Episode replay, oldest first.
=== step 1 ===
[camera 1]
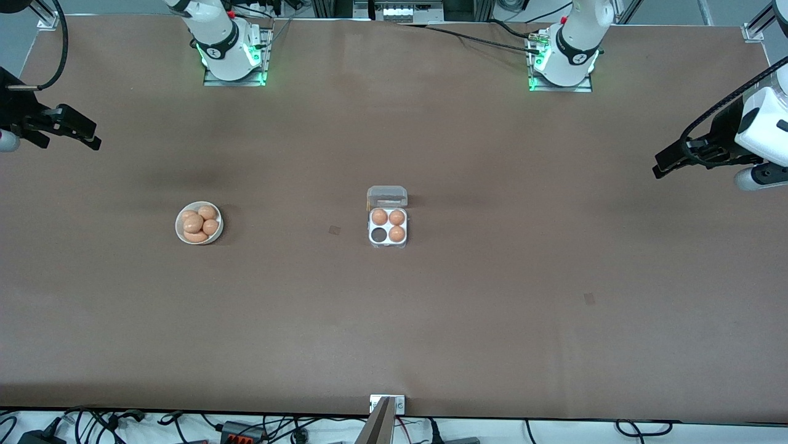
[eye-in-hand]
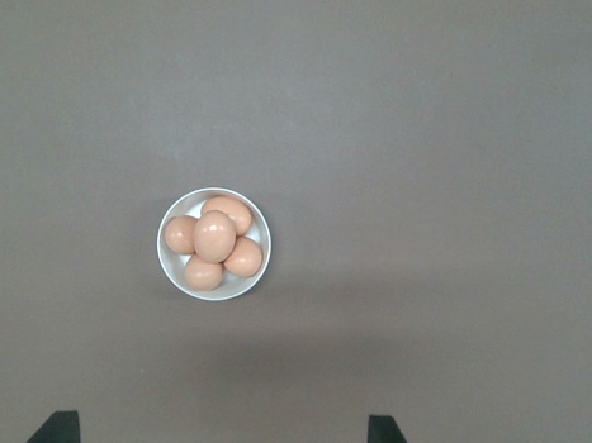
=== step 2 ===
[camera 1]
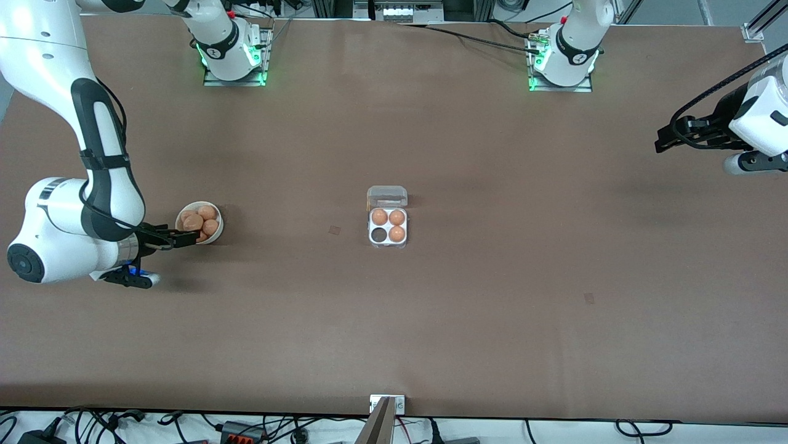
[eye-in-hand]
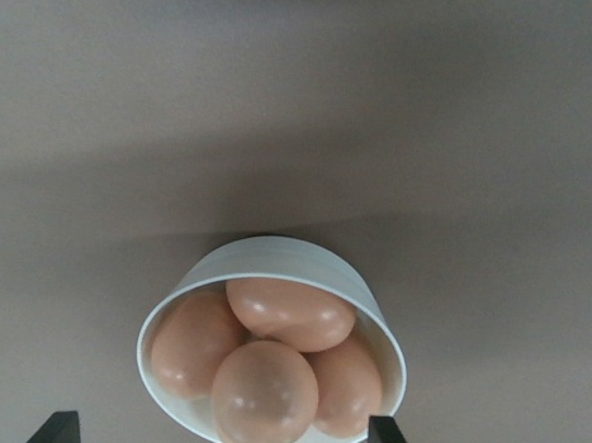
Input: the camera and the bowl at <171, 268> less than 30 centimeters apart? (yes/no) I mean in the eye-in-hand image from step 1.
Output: no
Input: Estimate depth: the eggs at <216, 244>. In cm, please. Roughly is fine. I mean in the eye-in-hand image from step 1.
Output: The range from the camera to the eggs at <216, 244> is 50 centimeters.
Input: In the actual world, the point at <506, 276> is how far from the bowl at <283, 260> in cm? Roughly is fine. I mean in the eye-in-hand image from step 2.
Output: The distance of the point at <506, 276> from the bowl at <283, 260> is about 11 centimeters.
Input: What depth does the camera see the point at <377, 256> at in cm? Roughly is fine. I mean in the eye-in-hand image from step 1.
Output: The point at <377, 256> sits 57 centimeters from the camera.
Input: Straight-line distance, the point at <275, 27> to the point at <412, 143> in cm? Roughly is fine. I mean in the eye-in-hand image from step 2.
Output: A string stretched from the point at <275, 27> to the point at <412, 143> would measure 7 centimeters.
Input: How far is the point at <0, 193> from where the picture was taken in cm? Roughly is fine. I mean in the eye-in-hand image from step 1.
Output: In camera coordinates, the point at <0, 193> has a depth of 54 centimeters.
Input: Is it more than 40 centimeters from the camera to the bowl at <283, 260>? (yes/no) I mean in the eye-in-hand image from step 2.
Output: no
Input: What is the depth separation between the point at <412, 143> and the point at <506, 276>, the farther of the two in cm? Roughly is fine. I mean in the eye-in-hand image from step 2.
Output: The difference in camera distance, the point at <506, 276> minus the point at <412, 143>, is 3 centimeters.
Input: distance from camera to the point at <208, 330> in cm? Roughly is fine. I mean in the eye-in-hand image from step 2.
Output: From the lens, the point at <208, 330> is about 21 centimeters away.
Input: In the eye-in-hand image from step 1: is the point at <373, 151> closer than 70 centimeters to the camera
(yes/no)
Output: yes
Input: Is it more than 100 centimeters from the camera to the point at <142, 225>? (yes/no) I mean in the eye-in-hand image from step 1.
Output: no
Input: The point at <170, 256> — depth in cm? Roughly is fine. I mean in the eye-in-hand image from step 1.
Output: The distance between the lens and the point at <170, 256> is 52 centimeters.
